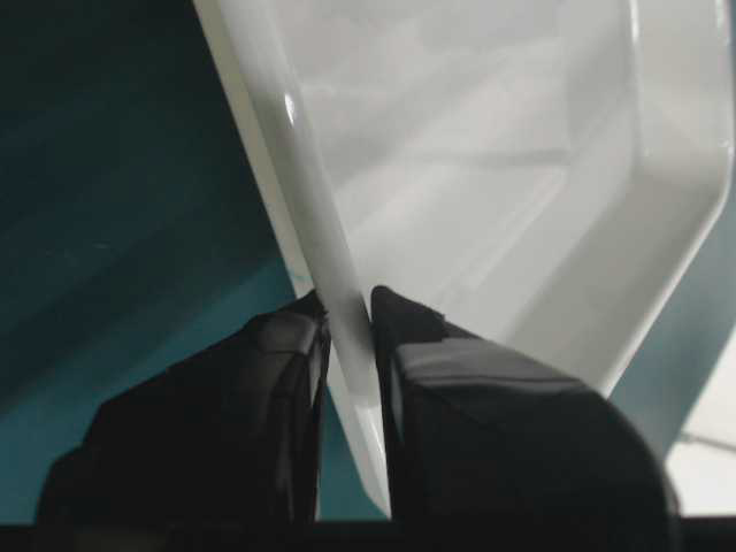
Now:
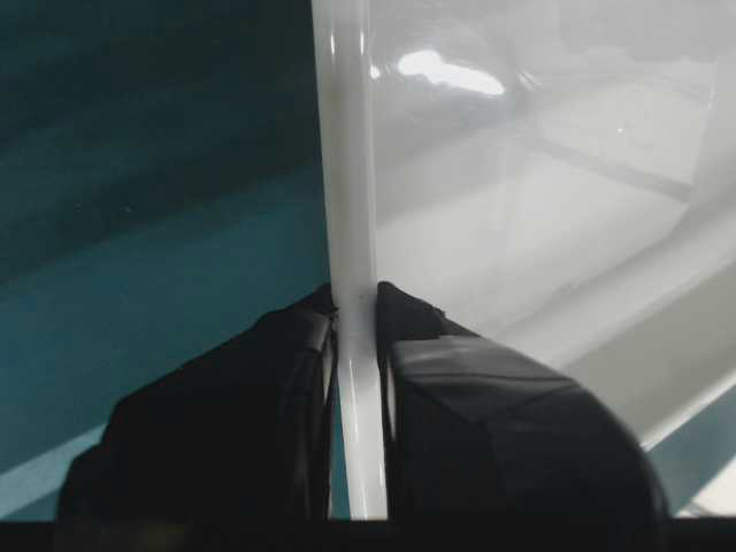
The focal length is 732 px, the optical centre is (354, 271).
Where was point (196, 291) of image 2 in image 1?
[112, 366]
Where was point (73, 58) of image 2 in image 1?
out of view
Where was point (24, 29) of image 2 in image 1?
out of view
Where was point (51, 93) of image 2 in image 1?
out of view
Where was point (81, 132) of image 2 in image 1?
out of view
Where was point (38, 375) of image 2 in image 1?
out of view
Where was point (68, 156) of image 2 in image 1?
out of view
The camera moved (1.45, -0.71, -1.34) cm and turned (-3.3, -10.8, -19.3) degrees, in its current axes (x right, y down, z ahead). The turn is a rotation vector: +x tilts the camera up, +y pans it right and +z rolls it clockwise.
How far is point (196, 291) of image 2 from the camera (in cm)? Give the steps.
Same point in image 1: (112, 366)
Lens distortion: small
With the camera's turn undone = (112, 366) rotated by (3.3, 10.8, 19.3) degrees = (246, 262)
Shift in x = 246 - 196 = 50 px
Pixels from centre = 246 - 354 = -108 px
Depth = (focal length · move right - pixels from centre · move ahead) / shift = (732 · 1.45 - (-108) · (-1.34)) / 50 = (1061.4 - 144.72) / 50 = 916.68 / 50 = 18.3 cm
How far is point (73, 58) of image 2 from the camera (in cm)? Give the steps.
Same point in image 1: out of view, so can't triangulate
Depth ≈ 14.4 cm
